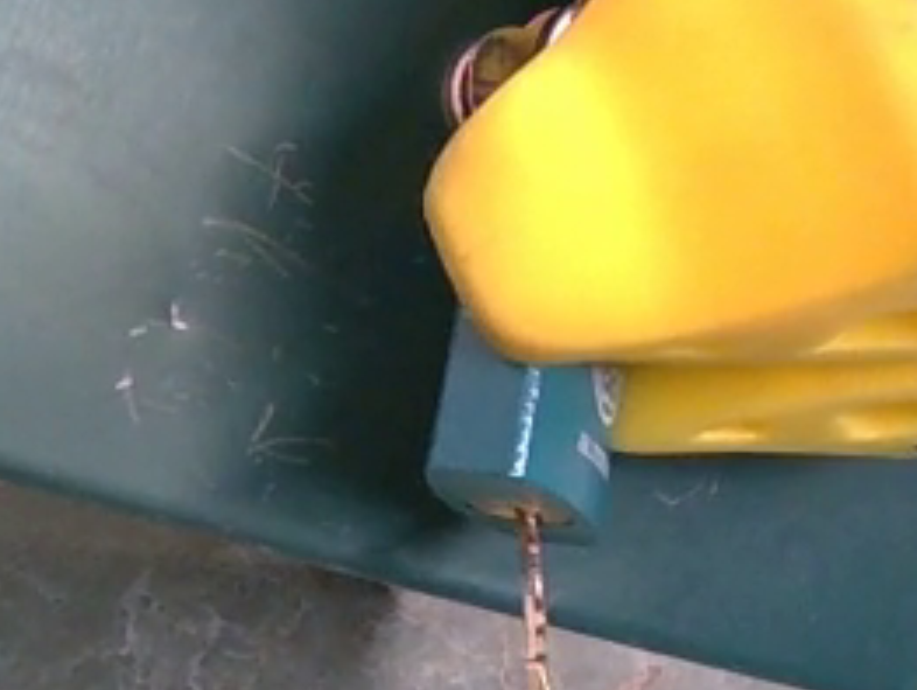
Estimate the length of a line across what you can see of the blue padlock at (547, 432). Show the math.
True span: about 1.3 cm
Endpoints: (439, 410), (607, 445)
Span in pixels = sqrt((607 - 439)^2 + (445 - 410)^2) = 172 px
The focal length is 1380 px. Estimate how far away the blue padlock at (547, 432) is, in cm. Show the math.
Depth = focal length * true span / span in pixels = 1380 * 1.3 / 172 = 10.4 cm
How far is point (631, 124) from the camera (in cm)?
9.1
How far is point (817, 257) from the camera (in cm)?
8.5
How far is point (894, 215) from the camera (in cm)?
8.1
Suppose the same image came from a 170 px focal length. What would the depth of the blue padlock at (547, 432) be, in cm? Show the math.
Depth = focal length * true span / span in pixels = 170 * 1.3 / 172 = 1.3 cm
